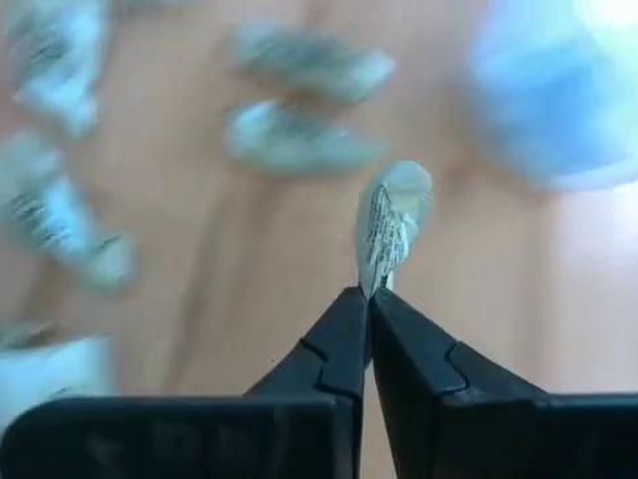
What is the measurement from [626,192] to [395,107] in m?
0.117

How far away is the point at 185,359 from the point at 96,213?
5.2 cm

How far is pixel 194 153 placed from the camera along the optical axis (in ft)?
0.476

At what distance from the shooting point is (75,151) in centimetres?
13.6

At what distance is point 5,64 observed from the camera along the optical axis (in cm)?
13.6

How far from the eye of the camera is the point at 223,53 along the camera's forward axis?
0.155m

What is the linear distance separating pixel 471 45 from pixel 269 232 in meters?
0.124

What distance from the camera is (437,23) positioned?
0.184 meters

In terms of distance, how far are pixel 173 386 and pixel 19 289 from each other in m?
0.051

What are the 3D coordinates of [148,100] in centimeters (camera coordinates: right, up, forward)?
(-5.7, 4.6, 14.5)

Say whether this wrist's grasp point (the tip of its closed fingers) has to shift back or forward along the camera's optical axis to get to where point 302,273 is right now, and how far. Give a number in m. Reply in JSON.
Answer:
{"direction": "forward", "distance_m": 0.037}

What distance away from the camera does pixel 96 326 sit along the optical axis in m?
0.127

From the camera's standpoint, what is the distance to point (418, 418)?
0.068 metres

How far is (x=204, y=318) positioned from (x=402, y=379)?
77 millimetres

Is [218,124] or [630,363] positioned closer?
[218,124]

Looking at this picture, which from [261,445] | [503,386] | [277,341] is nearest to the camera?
[261,445]

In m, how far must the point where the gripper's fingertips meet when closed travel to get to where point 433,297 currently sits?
0.054

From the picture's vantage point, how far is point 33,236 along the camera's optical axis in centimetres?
12.3

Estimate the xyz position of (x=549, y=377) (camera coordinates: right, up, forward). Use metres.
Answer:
(0.087, -0.052, 0.160)

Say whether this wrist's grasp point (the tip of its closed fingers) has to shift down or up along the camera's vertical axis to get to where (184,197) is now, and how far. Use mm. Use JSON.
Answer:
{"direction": "up", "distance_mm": 31}

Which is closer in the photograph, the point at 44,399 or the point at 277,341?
the point at 44,399

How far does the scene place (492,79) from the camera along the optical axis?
6.43 inches

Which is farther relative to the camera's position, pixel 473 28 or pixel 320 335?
pixel 473 28

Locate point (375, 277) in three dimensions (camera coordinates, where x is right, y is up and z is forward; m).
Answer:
(0.014, -0.009, 0.105)

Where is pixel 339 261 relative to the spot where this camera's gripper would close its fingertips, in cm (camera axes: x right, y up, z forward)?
(-0.7, 1.0, 4.1)

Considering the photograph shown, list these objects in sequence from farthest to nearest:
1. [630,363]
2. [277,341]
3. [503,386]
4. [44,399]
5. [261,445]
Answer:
[630,363] > [277,341] > [44,399] > [503,386] > [261,445]

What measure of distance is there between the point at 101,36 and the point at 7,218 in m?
0.065
